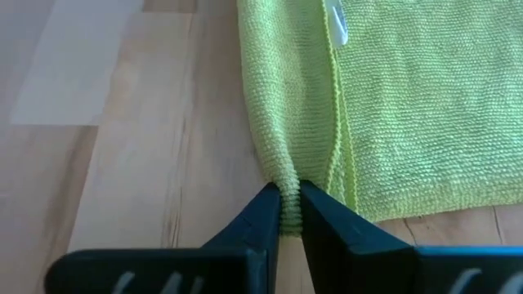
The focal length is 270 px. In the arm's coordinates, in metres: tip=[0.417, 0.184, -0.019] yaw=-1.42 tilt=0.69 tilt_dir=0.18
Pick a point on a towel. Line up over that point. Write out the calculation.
Towel: at (386, 113)
Going straight down, the gripper lands at: (289, 193)
Gap right in the image ≈ 0.041 m
Gap up in the image ≈ 0.031 m
Image right, in the arm's axes = (cos(yaw), sin(yaw)) = (cos(-1.42), sin(-1.42)) = (0.150, -0.989)
Image up, in the arm's axes = (-sin(yaw), cos(yaw)) = (0.989, 0.150)
Move = gap right · image right + gap up · image up = 0.041 · (0.150, -0.989) + 0.031 · (0.989, 0.150) = (0.037, -0.036) m
Goal = tip + move = (0.417, 0.184) + (0.037, -0.036) = (0.454, 0.148) m
Distance to move = √(0.037² + (-0.036)²) = 0.052 m
Lined up before moving (within 0.02 m)? 0.052 ≥ 0.02, so no
